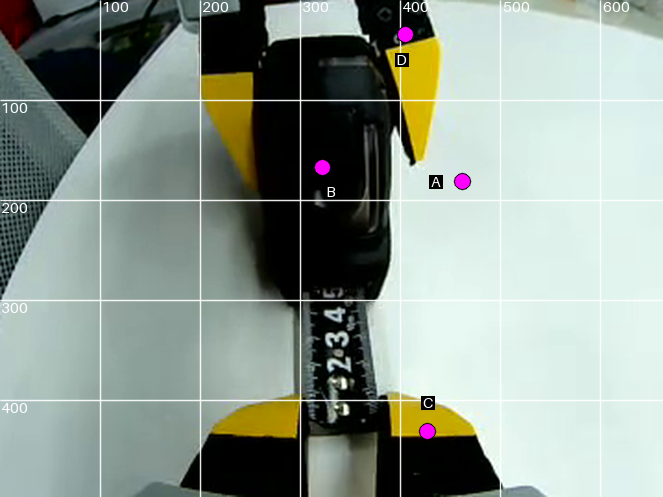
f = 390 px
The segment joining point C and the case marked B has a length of 8.2 cm.
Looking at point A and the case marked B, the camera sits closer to the case marked B.
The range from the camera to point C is 8.6 cm.
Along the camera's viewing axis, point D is 12.3 cm out.
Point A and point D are 9.8 cm apart.
